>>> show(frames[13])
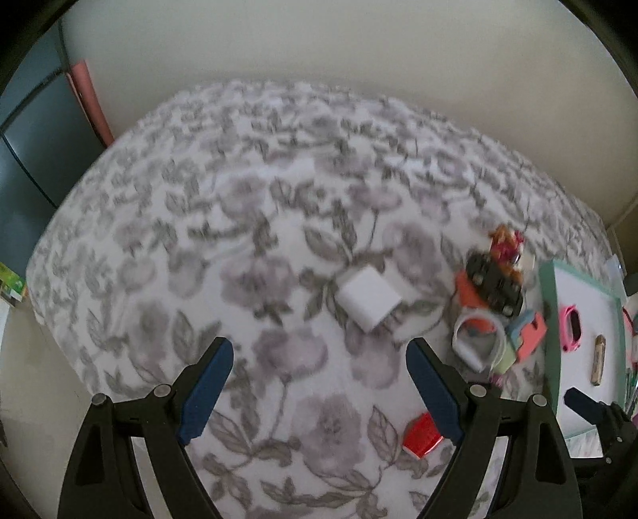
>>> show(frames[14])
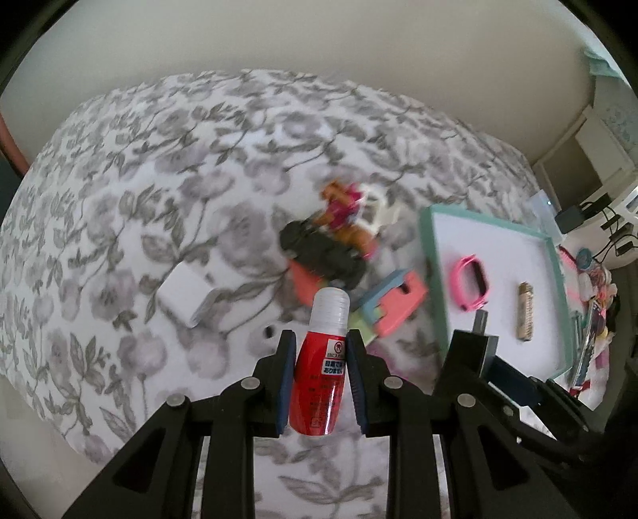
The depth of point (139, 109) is 29.6 cm.
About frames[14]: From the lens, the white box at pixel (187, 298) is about 18.7 cm away.
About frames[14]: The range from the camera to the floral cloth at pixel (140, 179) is 24.1 cm.
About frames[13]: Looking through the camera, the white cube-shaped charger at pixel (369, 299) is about 19.8 cm away.
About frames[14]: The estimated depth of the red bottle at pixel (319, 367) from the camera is 10.8 cm.
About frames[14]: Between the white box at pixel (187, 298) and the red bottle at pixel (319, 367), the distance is 13.8 cm.
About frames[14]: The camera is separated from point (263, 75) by 35.0 cm.
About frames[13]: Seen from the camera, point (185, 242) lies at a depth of 25.3 cm.
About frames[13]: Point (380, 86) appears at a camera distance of 41.5 cm.
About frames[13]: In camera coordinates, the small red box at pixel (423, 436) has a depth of 15.4 cm.
